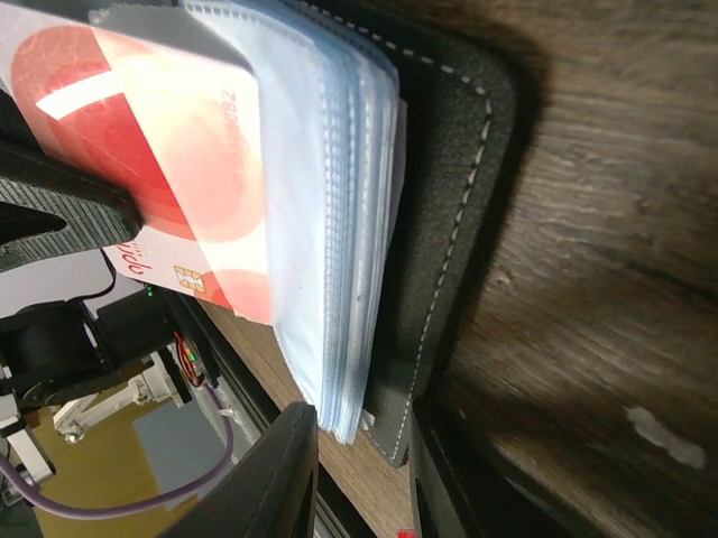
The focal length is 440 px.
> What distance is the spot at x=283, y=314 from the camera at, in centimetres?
It's 10.8 cm away.
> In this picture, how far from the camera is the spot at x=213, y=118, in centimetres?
7.8 cm.
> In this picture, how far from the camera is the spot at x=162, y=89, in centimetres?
7.6 cm.
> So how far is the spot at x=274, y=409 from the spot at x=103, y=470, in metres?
approx 3.687 m
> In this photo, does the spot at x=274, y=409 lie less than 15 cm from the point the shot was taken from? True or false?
false
